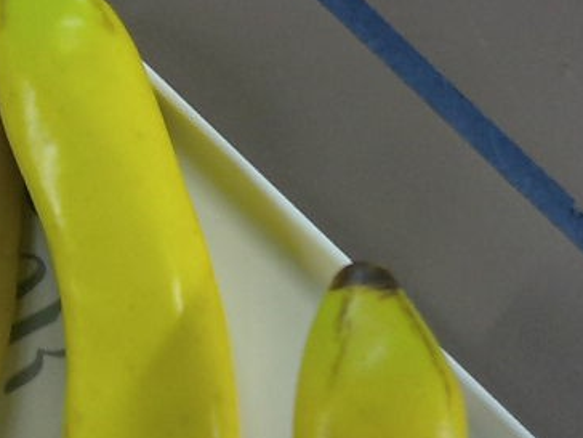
In the real scene, the surface at (345, 73) and the surface at (338, 127) are separated by 16 mm, point to point.
Looking through the camera, the surface at (338, 127) is about 211 mm away.
The distance from the camera to the surface at (45, 2) is 168 mm.
Out of the surface at (194, 373) and the surface at (345, 73), closest to the camera is the surface at (194, 373).
